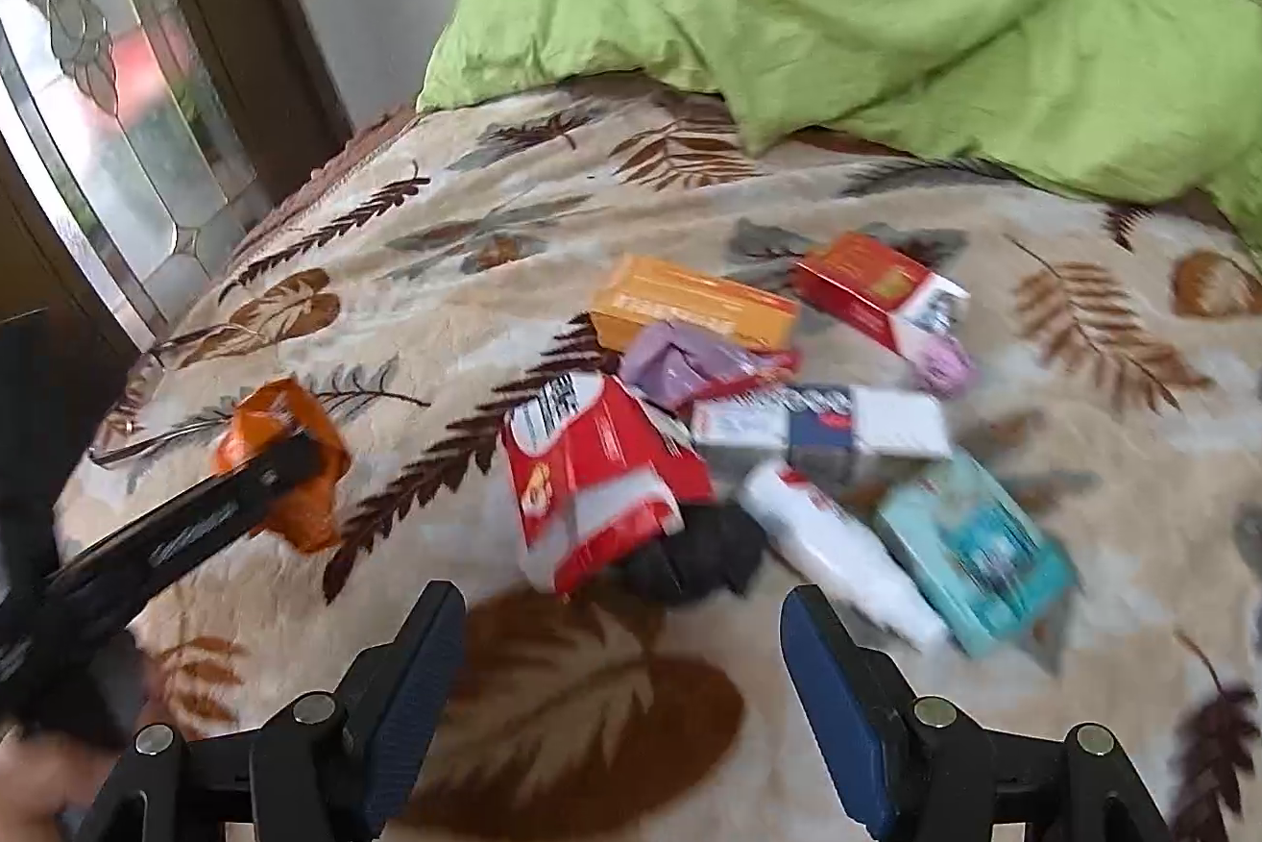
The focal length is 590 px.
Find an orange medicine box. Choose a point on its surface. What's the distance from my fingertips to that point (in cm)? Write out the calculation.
Where the fingertips would meet: pixel (627, 596), depth ≈ 12.9 cm
Orange medicine box: pixel (645, 289), depth ≈ 30.9 cm
Forward = object depth - fingertip depth = 30.9 - 12.9 = 18.0 cm
Right of the fingertips ≈ 1.1 cm
Down from the fingertips ≈ -11.4 cm
Straight-line distance = √(forward² + right² + down²) = √(18.0² + 1.1² + (-11.4)²) = 21.3 cm
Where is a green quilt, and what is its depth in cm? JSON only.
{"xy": [945, 3], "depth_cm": 34.1}
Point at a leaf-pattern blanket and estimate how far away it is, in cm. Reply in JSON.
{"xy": [624, 831], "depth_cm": 16.8}
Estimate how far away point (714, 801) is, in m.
0.17
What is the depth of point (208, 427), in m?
0.34
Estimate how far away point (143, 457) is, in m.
0.34
